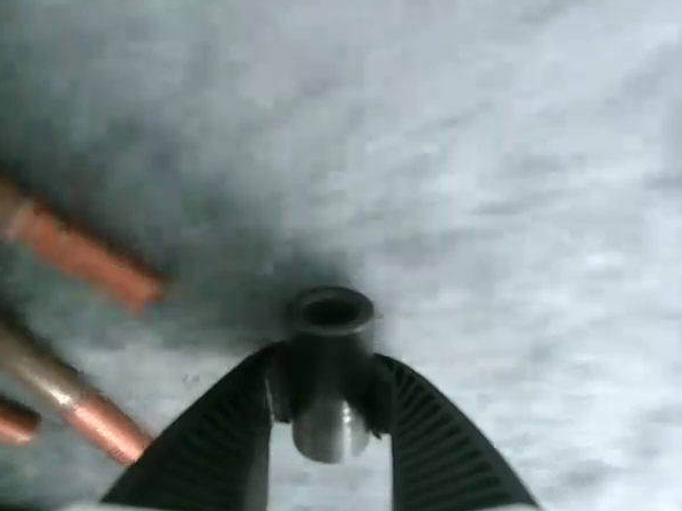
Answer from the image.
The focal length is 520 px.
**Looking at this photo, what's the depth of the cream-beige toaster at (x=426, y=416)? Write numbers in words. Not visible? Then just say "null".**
null

**For the sleeve at (x=328, y=315) and point (x=216, y=40), which is farther from the camera? Not visible? Then just say "null".**
the sleeve at (x=328, y=315)

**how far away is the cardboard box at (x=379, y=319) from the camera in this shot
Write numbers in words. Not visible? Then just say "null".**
null

**Find the distance between point (x=490, y=37) and the camera. Write numbers in words.**
nine centimetres

